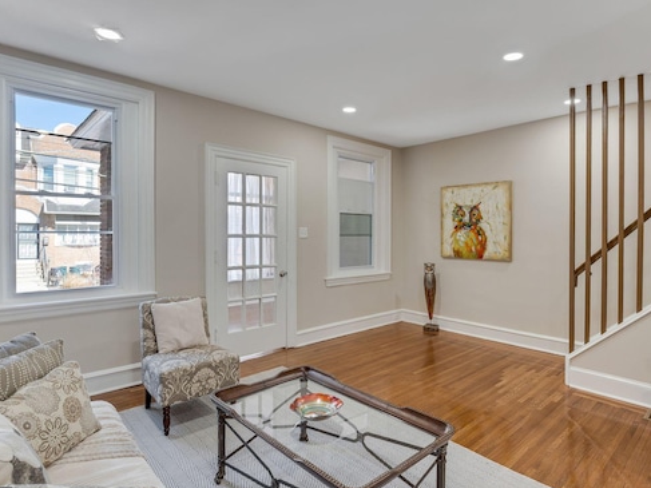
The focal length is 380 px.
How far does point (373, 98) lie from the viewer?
3.58 m

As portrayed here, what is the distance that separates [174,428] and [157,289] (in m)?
1.25

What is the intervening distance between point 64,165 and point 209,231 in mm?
1222

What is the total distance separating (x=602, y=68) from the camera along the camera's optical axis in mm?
2789

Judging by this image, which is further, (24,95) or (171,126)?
(171,126)

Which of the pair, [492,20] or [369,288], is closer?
[492,20]

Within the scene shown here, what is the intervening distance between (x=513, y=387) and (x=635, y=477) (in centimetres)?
121

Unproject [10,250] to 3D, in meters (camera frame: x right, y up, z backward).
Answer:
(-2.22, -0.04, -2.86)

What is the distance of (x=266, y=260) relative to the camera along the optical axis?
165 inches

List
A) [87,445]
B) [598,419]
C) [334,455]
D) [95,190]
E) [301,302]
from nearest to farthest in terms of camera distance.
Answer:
[87,445] → [334,455] → [598,419] → [95,190] → [301,302]

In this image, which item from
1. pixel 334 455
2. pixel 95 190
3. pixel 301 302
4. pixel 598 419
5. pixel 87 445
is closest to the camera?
pixel 87 445

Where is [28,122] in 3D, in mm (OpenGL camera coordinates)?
(-2170, 898, -2934)

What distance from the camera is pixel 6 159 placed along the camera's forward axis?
9.21 feet

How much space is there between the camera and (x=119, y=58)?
287 cm

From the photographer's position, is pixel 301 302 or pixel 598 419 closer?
pixel 598 419

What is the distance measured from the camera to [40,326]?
117 inches

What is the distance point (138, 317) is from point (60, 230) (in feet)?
2.97

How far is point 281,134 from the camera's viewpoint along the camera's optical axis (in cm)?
426

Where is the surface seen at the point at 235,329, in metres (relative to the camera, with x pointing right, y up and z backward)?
(-0.89, -0.86, -3.98)

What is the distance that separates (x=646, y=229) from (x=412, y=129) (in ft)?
8.42

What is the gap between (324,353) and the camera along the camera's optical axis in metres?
4.18

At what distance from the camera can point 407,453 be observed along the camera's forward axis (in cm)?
185

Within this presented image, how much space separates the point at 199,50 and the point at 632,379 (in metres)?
4.03
